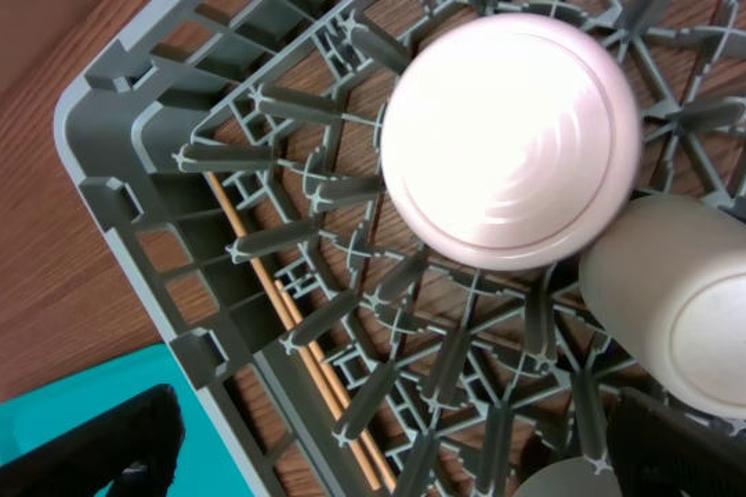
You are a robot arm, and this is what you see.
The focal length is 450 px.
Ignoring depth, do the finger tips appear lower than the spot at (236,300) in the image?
Yes.
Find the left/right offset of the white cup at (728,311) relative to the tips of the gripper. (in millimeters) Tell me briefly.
Roughly 104mm to the right for the white cup at (728,311).
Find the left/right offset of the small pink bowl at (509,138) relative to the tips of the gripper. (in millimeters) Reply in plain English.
Roughly 43mm to the right for the small pink bowl at (509,138).
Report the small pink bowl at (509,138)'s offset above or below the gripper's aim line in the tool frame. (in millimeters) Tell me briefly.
A correction of 38mm up.
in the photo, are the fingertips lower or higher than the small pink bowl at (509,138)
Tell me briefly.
In the photo, the fingertips appear lower than the small pink bowl at (509,138).
